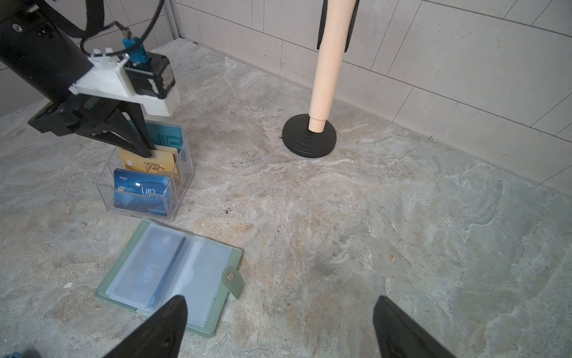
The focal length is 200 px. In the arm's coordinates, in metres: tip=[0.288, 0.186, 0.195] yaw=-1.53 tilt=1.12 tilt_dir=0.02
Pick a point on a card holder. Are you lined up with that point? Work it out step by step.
Card holder: pixel (193, 262)
Where the gripper would land, going straight down: (266, 338)
Error right in the image ≈ -0.101 m
Error up in the image ≈ 0.079 m
Image right, in the arm's axes = (cos(yaw), sin(yaw)) = (cos(-1.53), sin(-1.53)) = (0.041, -0.999)
Image up, in the arm's axes = (-sin(yaw), cos(yaw)) = (0.999, 0.041)
Move = error right × image right + error up × image up = -0.101 × (0.041, -0.999) + 0.079 × (0.999, 0.041) = (0.075, 0.104) m
Target = tip + move = (0.288, 0.186) + (0.075, 0.104) = (0.363, 0.290) m
Distance to move = √(0.075² + 0.104²) = 0.128 m
Lined up (within 0.02 m)? 0.128 ≥ 0.02, so no
